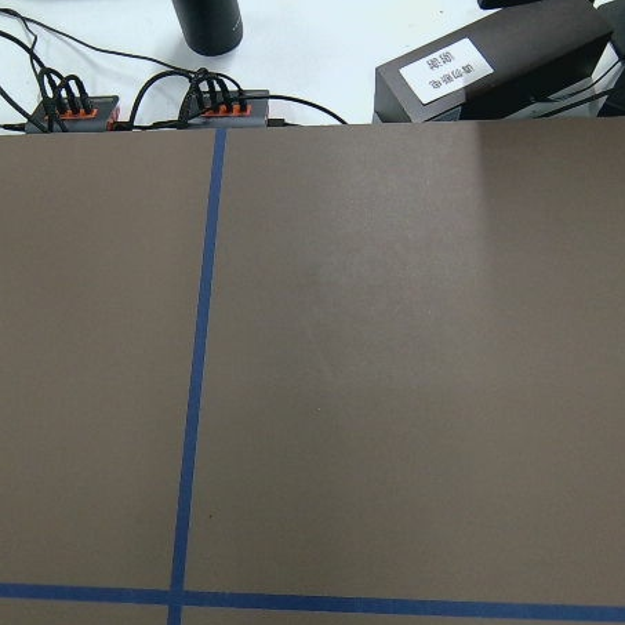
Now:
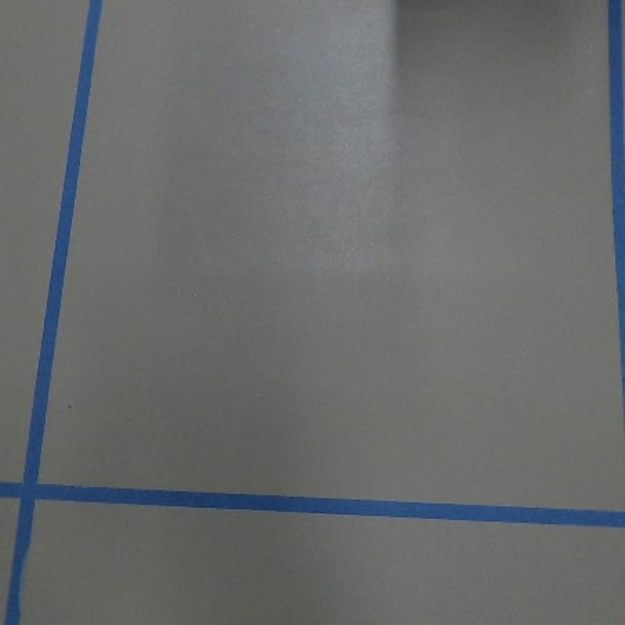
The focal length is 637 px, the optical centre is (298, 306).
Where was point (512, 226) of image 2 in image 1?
[606, 337]
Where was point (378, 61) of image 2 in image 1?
[468, 194]
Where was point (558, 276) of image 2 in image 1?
out of view
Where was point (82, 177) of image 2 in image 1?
[212, 306]
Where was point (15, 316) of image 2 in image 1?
[158, 433]
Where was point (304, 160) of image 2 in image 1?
[408, 284]
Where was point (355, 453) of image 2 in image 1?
[478, 556]
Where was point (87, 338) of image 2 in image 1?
[223, 451]
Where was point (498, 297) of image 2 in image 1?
[600, 403]
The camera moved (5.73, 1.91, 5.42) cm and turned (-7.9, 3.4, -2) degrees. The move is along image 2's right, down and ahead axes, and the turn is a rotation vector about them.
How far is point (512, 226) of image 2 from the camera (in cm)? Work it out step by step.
In image 1: (606, 337)
Lens distortion: small
Without the rotation = (606, 337) rotated by (7.9, -3.4, 2) degrees = (561, 259)
Disparity in x = 561 - 512 = 49 px
Pixels from centre = 561 - 298 = 263 px
Depth = (focal length * move right - pixels from centre * move ahead) / disparity = (637 * 5.73 - 263 * 5.42) / 49 = (3650.01 - 1425.46) / 49 = 2224.55 / 49 = 45.4 cm
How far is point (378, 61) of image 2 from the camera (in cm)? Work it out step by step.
In image 1: (468, 194)
Lens distortion: small
Without the rotation = (468, 194) rotated by (7.9, -3.4, 2) degrees = (438, 108)
Disparity in x = 438 - 378 = 60 px
Pixels from centre = 438 - 298 = 140 px
Depth = (focal length * move right - pixels from centre * move ahead) / disparity = (637 * 5.73 - 140 * 5.42) / 60 = (3650.01 - 758.8) / 60 = 2891.21 / 60 = 48.2 cm
